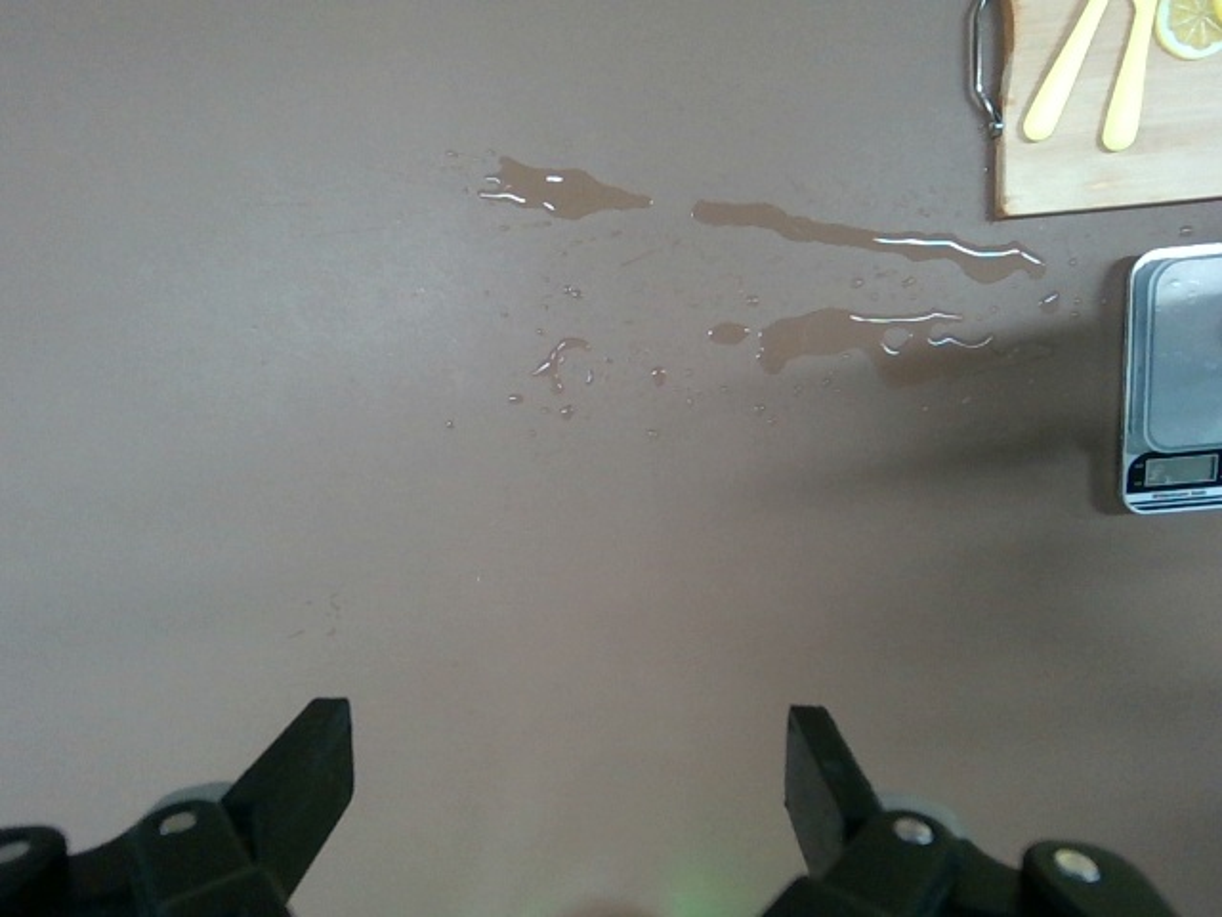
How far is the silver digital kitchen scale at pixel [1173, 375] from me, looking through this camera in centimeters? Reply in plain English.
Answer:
In camera coordinates, the silver digital kitchen scale at pixel [1173, 375] has a depth of 54.3 centimeters.
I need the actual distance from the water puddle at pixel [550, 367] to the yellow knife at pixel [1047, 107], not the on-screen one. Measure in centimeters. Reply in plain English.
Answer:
Taking depth into account, the water puddle at pixel [550, 367] and the yellow knife at pixel [1047, 107] are 40.7 centimeters apart.
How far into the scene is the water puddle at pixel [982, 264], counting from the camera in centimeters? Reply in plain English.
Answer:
The distance between the camera and the water puddle at pixel [982, 264] comes out to 56.8 centimeters.
